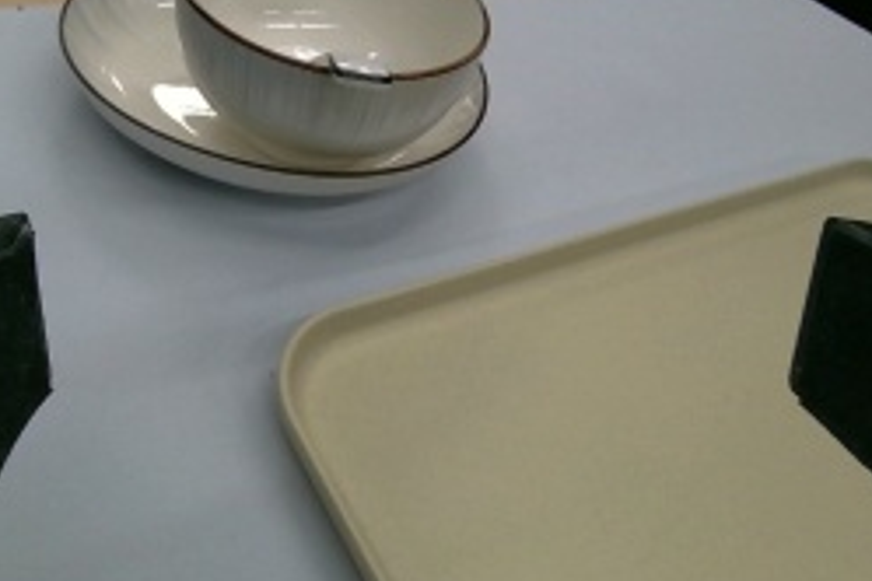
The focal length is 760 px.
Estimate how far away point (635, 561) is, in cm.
21.1
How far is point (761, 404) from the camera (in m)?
0.262
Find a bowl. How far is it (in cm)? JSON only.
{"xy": [330, 26], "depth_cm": 31.9}
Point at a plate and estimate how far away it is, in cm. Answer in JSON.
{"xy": [120, 36], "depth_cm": 32.9}
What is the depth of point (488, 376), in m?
0.246
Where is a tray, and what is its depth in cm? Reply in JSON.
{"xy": [590, 488], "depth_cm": 22.5}
